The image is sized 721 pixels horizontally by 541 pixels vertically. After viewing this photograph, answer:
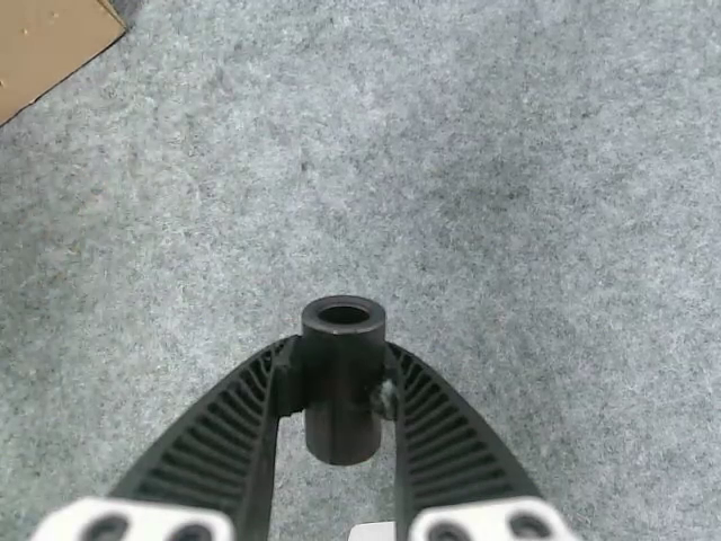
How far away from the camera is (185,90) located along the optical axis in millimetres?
281

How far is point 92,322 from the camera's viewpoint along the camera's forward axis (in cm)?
26.8

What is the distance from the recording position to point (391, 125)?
0.27m

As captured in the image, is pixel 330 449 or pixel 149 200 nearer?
pixel 330 449

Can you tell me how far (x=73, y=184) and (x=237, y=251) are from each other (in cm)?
10.0

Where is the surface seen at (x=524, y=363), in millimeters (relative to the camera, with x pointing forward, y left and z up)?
(248, -75, -45)

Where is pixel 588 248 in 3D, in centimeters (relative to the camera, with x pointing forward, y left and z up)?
(25.3, -10.8, 1.1)

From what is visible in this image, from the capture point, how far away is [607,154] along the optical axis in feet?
0.85

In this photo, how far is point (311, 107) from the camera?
0.27 metres

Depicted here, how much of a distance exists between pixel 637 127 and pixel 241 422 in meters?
0.25

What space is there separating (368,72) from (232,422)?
222 mm

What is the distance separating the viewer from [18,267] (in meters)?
0.28

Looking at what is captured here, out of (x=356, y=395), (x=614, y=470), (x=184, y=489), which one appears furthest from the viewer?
(x=614, y=470)

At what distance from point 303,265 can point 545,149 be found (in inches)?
5.43

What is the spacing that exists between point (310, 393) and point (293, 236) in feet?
0.49

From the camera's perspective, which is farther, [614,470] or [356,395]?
[614,470]

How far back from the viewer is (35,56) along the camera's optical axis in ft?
0.87

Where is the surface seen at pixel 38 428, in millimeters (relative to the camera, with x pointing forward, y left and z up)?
(263, 172, -82)

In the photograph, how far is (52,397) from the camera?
0.27m

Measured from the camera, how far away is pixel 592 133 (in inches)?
10.24

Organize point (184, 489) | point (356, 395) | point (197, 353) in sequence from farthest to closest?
1. point (197, 353)
2. point (356, 395)
3. point (184, 489)

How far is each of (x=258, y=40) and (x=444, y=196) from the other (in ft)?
0.44

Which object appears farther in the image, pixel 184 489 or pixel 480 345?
pixel 480 345
